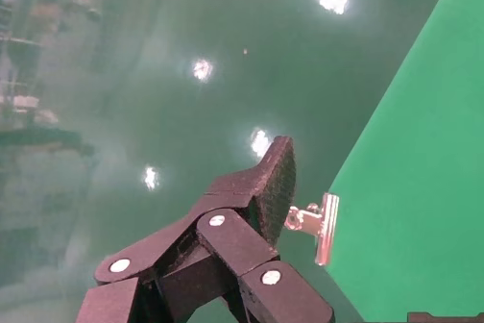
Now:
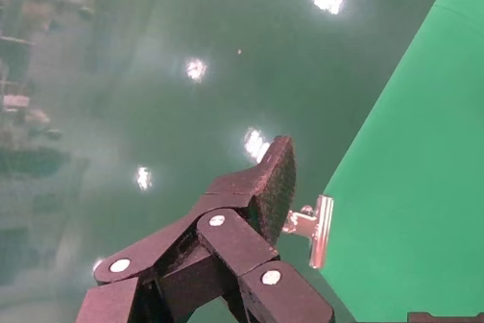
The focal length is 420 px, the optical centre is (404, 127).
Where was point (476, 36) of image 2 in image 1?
[480, 34]
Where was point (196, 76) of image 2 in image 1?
[202, 76]
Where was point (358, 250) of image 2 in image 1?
[363, 248]
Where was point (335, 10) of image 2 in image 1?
[340, 9]
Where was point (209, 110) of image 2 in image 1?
[215, 109]
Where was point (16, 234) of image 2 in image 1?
[27, 232]
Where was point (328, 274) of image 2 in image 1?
[334, 271]
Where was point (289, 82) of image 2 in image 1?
[294, 81]
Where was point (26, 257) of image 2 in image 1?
[36, 255]
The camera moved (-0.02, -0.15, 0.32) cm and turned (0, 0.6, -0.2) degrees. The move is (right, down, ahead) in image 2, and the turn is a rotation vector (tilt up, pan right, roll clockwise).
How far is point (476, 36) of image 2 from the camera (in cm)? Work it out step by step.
In image 1: (480, 34)
Lens distortion: small
Without the rotation = (480, 34) rotated by (0, -0.6, 0.2) degrees = (476, 34)
Shift in y = 34 - 36 = -2 px, too small to triangulate
Estimated depth ≈ 36.4 cm
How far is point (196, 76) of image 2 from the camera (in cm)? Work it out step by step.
In image 1: (202, 76)
Lens distortion: small
Without the rotation = (202, 76) rotated by (0, -0.6, 0.2) degrees = (197, 75)
Shift in x = 197 - 196 = 1 px, too small to triangulate
Estimated depth ≈ 64.9 cm
